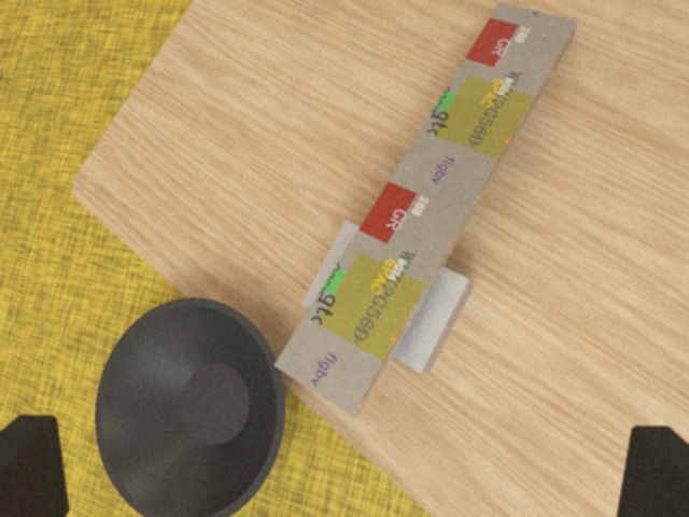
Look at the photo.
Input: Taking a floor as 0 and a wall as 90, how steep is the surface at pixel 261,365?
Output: ~45°
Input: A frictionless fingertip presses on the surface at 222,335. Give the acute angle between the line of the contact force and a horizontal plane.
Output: ~48°
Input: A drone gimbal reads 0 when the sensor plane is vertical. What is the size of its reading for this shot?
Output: ~69°
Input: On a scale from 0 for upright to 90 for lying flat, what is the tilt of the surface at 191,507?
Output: ~42°
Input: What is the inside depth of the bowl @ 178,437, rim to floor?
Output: ~3.2 centimeters
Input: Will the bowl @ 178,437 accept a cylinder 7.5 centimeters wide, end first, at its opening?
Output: yes
